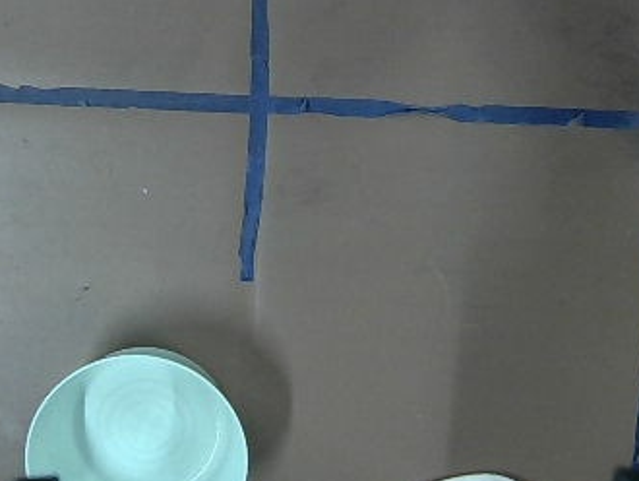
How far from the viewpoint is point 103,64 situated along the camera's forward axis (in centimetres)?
47.8

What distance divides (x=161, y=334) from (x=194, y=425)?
0.056 metres

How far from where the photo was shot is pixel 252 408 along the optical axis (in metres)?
0.530

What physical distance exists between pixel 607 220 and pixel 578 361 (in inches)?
3.34

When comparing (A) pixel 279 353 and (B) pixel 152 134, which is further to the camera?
(A) pixel 279 353

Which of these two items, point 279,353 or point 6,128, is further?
point 279,353

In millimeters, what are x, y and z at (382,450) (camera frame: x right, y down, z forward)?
(36, 123, 541)

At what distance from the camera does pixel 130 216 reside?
499 mm

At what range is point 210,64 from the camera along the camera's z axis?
1.579 feet

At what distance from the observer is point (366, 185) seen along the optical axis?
503 mm

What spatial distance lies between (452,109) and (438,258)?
3.35 inches

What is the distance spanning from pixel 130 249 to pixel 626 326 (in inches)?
11.34

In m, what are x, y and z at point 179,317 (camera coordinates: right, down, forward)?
(-0.081, 0.044, 0.515)

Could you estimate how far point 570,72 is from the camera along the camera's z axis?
0.495m

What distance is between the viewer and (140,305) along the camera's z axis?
20.14 inches

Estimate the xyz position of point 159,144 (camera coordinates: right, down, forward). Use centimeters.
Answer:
(-8.9, -5.3, 49.0)

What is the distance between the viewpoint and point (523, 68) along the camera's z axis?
493 mm

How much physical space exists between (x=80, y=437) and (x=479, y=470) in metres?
0.234

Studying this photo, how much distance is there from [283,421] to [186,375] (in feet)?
0.211

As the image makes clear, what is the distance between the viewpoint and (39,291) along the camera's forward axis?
50.6cm

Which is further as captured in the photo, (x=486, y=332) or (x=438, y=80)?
(x=486, y=332)
